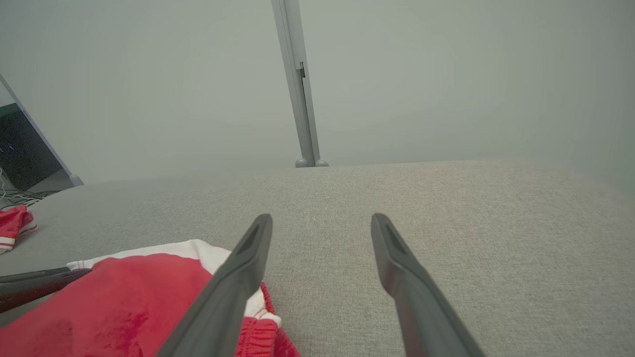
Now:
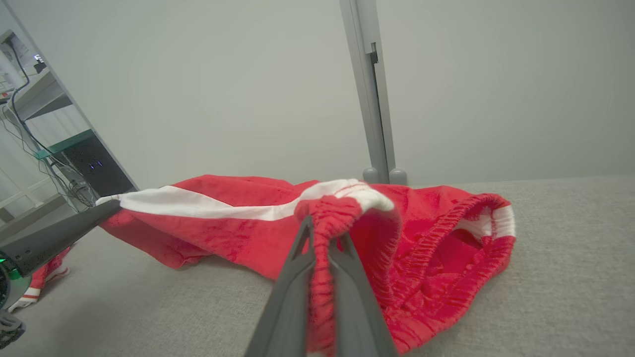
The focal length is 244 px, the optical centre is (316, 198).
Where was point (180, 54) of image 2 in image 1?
[131, 47]
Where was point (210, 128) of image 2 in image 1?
[156, 117]
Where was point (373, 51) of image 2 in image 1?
[301, 68]
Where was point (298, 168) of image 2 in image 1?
[240, 157]
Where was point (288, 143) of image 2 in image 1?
[232, 134]
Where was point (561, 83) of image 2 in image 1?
[422, 104]
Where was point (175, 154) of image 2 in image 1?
[116, 140]
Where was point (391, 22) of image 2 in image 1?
[314, 50]
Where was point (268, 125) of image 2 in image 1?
[214, 118]
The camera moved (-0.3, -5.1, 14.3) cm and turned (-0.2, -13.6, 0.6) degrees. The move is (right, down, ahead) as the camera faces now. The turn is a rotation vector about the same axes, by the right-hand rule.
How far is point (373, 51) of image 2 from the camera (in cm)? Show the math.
Match in image 1: (301, 68)
Lens distortion: small
With the camera's turn undone = (301, 68) rotated by (0.2, 13.6, -0.6) degrees = (358, 65)
Parallax in x = 358 - 373 = -15 px
Pixels from centre = 358 - 316 = 42 px
Depth = (focal length * move right - pixels from centre * move ahead) / parallax = (244 * (-0.3) - 42 * 14.3) / (-15) = (-73.2 - 600.6) / (-15) = -673.8 / (-15) = 44.9 cm
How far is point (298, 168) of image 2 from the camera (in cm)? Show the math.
Match in image 1: (240, 157)
Lens distortion: small
With the camera's turn undone = (240, 157) rotated by (0.2, 13.6, -0.6) degrees = (300, 158)
Parallax in y = 158 - 168 = -10 px
Pixels from centre = 158 - 198 = -40 px
Depth = (focal length * move down - pixels from centre * move ahead) / parallax = (244 * (-5.1) - (-40) * 14.3) / (-10) = (-1244.4 - (-572)) / (-10) = -672.4 / (-10) = 67.2 cm
